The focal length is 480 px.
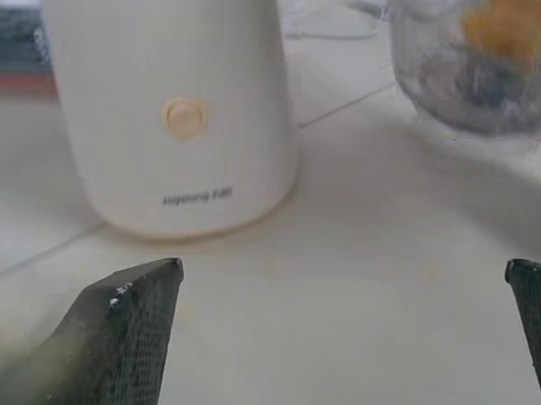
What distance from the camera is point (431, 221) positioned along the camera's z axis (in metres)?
0.283

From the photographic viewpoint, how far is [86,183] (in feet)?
0.917

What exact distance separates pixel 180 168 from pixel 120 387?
193 millimetres

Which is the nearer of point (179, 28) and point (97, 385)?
point (97, 385)

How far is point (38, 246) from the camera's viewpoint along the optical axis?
28.5 cm

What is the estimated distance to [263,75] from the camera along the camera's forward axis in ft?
0.831

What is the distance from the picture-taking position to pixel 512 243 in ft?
0.869

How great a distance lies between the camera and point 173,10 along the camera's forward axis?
0.214 meters

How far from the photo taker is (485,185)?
1.010ft

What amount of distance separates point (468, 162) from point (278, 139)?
0.142m

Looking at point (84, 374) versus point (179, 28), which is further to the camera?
point (179, 28)

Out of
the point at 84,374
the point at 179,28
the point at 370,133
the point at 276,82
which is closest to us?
the point at 84,374

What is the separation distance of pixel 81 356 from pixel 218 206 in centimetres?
20.9

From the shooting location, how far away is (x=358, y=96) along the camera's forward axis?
407mm

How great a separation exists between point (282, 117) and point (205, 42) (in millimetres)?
68

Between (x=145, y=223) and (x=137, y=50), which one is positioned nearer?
(x=137, y=50)

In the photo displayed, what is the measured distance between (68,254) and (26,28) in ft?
0.753

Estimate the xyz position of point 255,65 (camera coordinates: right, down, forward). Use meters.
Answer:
(-0.007, -0.069, 0.246)

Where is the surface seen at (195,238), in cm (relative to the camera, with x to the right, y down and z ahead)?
(-4.4, 2.1, 28.1)

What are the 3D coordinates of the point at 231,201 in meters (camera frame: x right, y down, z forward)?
(-0.022, 0.000, 0.270)

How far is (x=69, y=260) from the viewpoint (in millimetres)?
275

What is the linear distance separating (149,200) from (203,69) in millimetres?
78

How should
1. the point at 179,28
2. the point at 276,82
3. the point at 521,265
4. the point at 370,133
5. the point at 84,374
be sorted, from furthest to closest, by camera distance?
the point at 370,133, the point at 276,82, the point at 179,28, the point at 521,265, the point at 84,374
